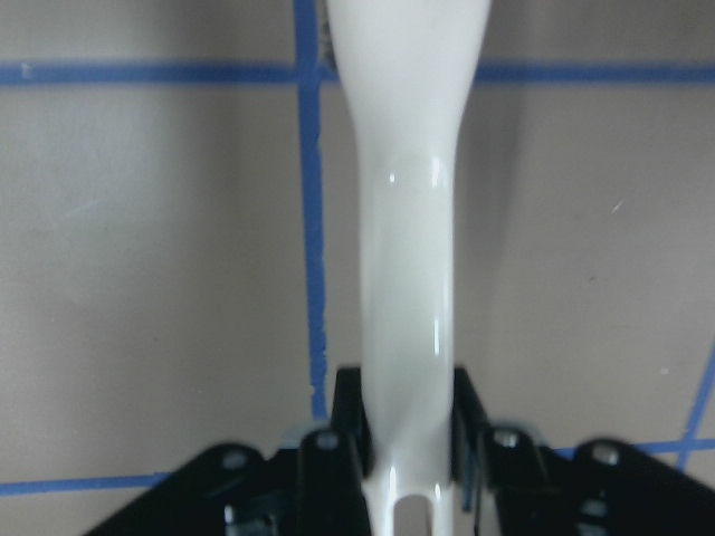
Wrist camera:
Would you say point [56, 257] lies more than 10 centimeters from where the camera is? Yes or no?

Yes.

What's farther from the viewpoint: point [355, 173] or point [541, 300]?

Point [541, 300].

Quick one: depth of point [436, 162]?

13.1 centimeters.

